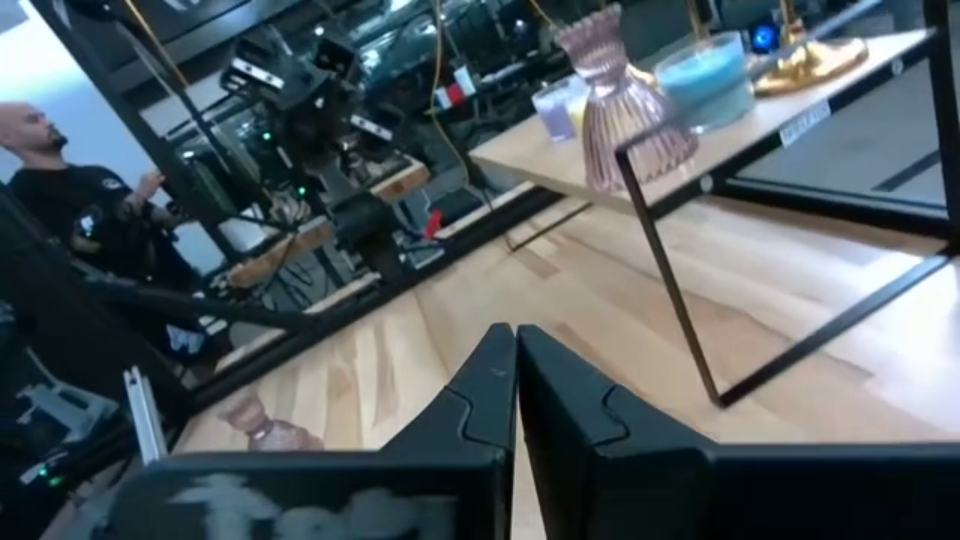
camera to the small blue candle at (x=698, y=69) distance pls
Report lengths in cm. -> 28.3 cm
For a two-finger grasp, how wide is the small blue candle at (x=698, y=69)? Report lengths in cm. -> 4.6 cm
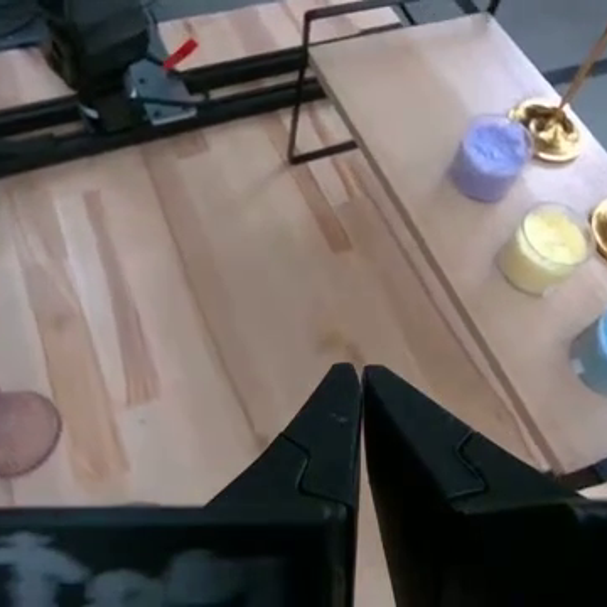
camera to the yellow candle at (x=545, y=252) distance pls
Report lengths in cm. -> 35.7 cm
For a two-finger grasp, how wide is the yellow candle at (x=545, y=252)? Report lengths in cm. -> 4.5 cm
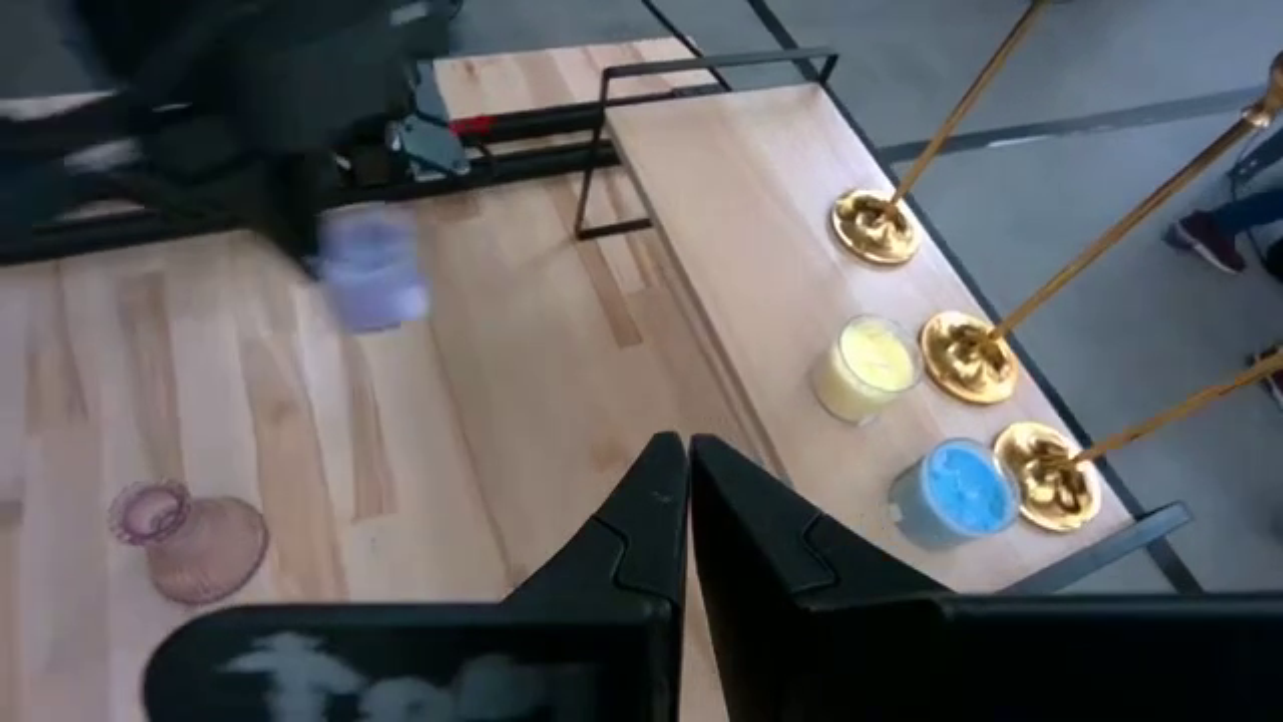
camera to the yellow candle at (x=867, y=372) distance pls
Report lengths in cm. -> 36.2 cm
